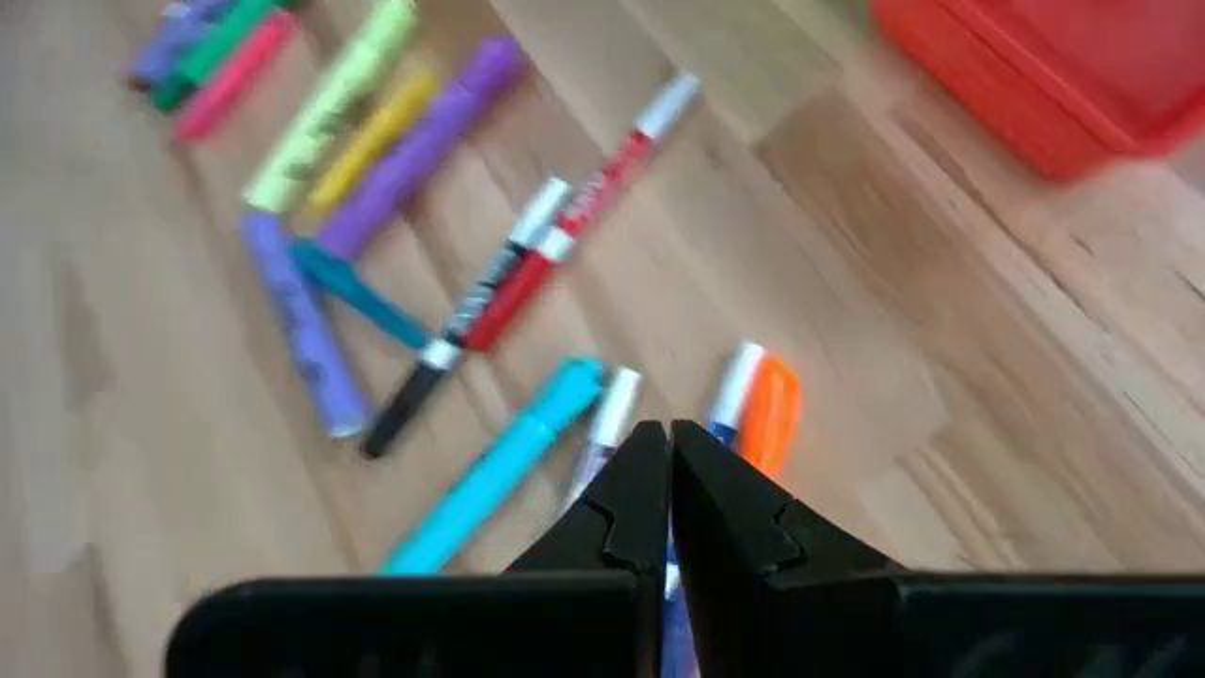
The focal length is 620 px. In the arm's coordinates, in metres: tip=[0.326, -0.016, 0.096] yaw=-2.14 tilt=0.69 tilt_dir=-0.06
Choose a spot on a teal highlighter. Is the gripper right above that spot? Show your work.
Teal highlighter: pixel (571, 388)
Where the gripper would land: (766, 465)
Offset right in the picture ≈ -0.065 m
Offset up in the picture ≈ 0.027 m
Picture right, in the arm's axes = (cos(yaw), sin(yaw)) = (cos(-2.14), sin(-2.14)) = (-0.539, -0.842)
Picture up, in the arm's axes = (-sin(yaw), cos(yaw)) = (0.842, -0.539)
Move = offset right × picture right + offset up × picture up = -0.065 × (-0.539, -0.842) + 0.027 × (0.842, -0.539) = (0.058, 0.040) m
New position = tip + move = (0.326, -0.016) + (0.058, 0.040) = (0.384, 0.024) m
Distance to move = √(0.058² + 0.040²) = 0.070 m
Lined up (within 0.02 m)? 0.070 ≥ 0.02, so no
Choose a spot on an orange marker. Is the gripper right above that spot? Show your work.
Orange marker: pixel (772, 415)
Where the gripper would land: (766, 465)
Offset right in the picture ≈ 0.004 m
Offset up in the picture ≈ 0.016 m
Picture right, in the arm's axes = (cos(yaw), sin(yaw)) = (cos(-2.14), sin(-2.14)) = (-0.539, -0.842)
Picture up, in the arm's axes = (-sin(yaw), cos(yaw)) = (0.842, -0.539)
Move = offset right × picture right + offset up × picture up = 0.004 × (-0.539, -0.842) + 0.016 × (0.842, -0.539) = (0.011, -0.012) m
New position = tip + move = (0.326, -0.016) + (0.011, -0.012) = (0.337, -0.028) m
Distance to move = √(0.011² + (-0.012)²) = 0.016 m
Lined up (within 0.02 m)? 0.016 < 0.02, so yes
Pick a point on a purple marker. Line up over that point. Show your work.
Purple marker: pixel (396, 179)
Where the gripper would land: (766, 465)
Offset right in the picture ≈ -0.145 m
Offset up in the picture ≈ 0.121 m
Picture right, in the arm's axes = (cos(yaw), sin(yaw)) = (cos(-2.14), sin(-2.14)) = (-0.539, -0.842)
Picture up, in the arm's axes = (-sin(yaw), cos(yaw)) = (0.842, -0.539)
Move = offset right × picture right + offset up × picture up = -0.145 × (-0.539, -0.842) + 0.121 × (0.842, -0.539) = (0.180, 0.057) m
New position = tip + move = (0.326, -0.016) + (0.180, 0.057) = (0.506, 0.041) m
Distance to move = √(0.180² + 0.057²) = 0.189 m
Lined up before moving (within 0.02 m)? 0.189 ≥ 0.02, so no
